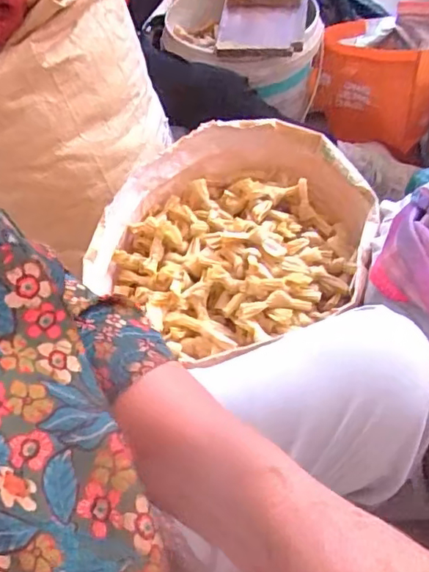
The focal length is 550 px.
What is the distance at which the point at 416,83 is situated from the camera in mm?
1127

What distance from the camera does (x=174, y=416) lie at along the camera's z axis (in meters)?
0.26

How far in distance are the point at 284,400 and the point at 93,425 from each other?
24.5cm

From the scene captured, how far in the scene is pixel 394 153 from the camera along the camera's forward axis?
3.911 ft

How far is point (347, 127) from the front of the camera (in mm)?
1259

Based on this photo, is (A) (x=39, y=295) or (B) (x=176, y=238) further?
(B) (x=176, y=238)

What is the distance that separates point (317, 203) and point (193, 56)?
1.634 ft

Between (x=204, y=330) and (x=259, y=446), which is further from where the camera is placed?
(x=204, y=330)

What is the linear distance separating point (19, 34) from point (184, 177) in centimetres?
26.2

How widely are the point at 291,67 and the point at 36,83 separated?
550 millimetres

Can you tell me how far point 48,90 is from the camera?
717 mm

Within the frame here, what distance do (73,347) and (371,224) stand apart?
510mm

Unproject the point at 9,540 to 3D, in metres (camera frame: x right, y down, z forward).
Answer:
(-0.053, 0.066, 0.138)

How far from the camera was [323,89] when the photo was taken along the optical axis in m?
1.23

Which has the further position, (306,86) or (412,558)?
(306,86)

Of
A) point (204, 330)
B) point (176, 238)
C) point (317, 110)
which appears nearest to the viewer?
point (204, 330)

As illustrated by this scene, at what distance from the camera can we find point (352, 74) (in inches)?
46.17

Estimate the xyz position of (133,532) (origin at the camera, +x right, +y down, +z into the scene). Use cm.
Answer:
(-2.4, 7.2, 15.7)

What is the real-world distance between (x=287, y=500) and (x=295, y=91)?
1.05 meters

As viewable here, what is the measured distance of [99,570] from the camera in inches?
5.96

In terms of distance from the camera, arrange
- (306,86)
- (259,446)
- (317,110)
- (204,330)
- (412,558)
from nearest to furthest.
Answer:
(412,558)
(259,446)
(204,330)
(306,86)
(317,110)

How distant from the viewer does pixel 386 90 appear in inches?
45.90

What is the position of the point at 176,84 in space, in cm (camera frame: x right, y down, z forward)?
(-7.6, -40.1, 111.0)
